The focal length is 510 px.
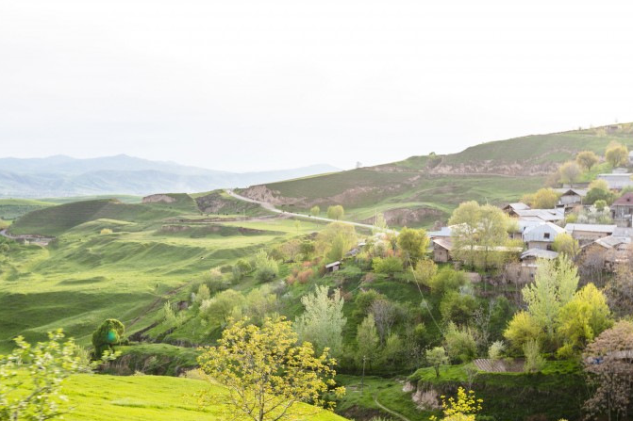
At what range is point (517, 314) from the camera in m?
66.2

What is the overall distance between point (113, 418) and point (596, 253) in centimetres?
7275

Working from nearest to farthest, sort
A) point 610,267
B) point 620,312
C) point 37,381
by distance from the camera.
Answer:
point 37,381
point 620,312
point 610,267

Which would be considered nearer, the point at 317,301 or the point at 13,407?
the point at 13,407

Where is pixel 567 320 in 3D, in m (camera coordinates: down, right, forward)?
(12.63, 28.56, 59.19)

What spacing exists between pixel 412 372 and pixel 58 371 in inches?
2316

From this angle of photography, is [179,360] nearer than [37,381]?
No

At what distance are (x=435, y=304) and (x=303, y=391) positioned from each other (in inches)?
1923

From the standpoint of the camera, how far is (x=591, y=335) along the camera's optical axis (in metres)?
56.9

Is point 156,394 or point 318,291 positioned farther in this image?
point 318,291

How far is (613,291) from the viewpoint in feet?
229

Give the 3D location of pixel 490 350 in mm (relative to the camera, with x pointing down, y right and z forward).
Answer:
(16835, 20697, 61622)

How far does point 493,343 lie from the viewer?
63076 millimetres

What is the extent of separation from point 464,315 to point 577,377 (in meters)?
18.3

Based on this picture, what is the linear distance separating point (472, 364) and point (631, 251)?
33860mm

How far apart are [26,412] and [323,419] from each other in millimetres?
37771

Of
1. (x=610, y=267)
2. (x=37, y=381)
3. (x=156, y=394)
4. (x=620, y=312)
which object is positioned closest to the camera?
(x=37, y=381)

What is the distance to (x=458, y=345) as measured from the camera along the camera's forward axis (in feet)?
211

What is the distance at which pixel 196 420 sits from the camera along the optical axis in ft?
132

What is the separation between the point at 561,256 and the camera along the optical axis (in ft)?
232

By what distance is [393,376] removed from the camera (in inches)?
2637

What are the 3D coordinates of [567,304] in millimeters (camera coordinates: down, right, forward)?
(10985, 29043, 60245)

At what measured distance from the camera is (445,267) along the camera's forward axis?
264 ft
